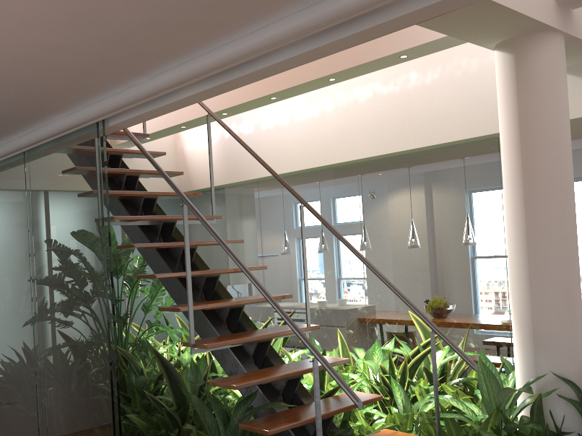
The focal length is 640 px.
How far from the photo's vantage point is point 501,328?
429cm

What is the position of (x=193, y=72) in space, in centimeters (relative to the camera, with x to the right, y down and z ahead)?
(-36, -54, 240)

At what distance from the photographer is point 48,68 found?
2436 mm

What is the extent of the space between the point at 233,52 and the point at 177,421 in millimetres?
2106

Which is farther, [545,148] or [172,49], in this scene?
[545,148]

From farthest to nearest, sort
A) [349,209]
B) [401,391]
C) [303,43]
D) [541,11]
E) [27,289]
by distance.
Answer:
1. [349,209]
2. [27,289]
3. [401,391]
4. [541,11]
5. [303,43]

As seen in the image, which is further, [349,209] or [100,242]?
[349,209]

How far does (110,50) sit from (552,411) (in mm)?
2555

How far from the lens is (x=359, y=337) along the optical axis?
5.15 metres

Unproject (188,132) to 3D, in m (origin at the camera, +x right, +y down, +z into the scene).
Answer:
(-1.05, -0.88, 6.55)

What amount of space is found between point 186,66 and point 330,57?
6.20 ft

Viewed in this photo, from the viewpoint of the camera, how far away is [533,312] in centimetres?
313

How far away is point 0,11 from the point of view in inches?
73.4

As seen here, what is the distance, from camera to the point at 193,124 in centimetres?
540

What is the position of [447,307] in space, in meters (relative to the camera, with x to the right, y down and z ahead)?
(1.11, 0.63, 4.58)

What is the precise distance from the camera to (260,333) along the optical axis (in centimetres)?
323

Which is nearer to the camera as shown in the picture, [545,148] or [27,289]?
[545,148]

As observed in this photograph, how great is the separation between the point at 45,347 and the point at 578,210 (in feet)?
23.6

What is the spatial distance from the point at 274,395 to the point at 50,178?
1732 mm

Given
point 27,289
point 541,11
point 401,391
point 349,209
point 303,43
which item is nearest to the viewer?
point 303,43

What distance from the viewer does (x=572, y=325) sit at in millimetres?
3098

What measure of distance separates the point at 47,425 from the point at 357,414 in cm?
181

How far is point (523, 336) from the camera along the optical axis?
125 inches
